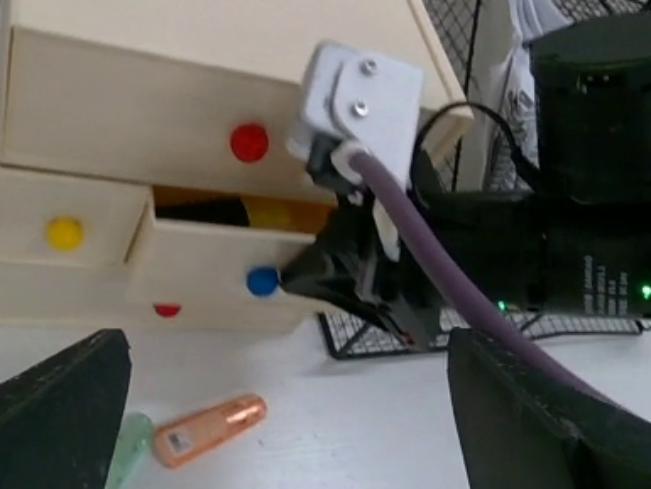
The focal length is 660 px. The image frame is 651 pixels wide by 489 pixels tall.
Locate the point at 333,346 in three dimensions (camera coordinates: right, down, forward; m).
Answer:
(0.006, 0.082, 0.529)

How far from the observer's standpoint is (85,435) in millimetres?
119

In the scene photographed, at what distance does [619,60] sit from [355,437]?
13.62 inches

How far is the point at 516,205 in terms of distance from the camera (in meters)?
0.280

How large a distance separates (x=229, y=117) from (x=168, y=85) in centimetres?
3.5

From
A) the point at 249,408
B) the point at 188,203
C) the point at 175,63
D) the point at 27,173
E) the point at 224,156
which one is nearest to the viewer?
the point at 175,63

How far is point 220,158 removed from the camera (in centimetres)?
33.9

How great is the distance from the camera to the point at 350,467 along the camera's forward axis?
0.476 metres

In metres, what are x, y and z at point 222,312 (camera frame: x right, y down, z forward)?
(-0.074, 0.049, 0.470)

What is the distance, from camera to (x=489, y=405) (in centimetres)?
11.5

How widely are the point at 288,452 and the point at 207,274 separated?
0.500ft

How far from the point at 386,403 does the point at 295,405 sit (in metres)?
0.081

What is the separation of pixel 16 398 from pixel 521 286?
0.222 metres

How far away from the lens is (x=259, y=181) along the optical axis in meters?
0.360

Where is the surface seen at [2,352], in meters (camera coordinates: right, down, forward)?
(-0.206, 0.069, 0.413)

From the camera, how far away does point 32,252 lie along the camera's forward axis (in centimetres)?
36.0

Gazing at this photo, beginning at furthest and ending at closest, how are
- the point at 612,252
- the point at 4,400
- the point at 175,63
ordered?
the point at 175,63, the point at 612,252, the point at 4,400

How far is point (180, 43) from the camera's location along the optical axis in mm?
288

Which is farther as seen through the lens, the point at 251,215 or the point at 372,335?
the point at 372,335

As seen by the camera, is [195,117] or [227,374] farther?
[227,374]

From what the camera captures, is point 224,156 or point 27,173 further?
point 224,156

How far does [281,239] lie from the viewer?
1.199ft

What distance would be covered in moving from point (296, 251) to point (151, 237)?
0.082 metres
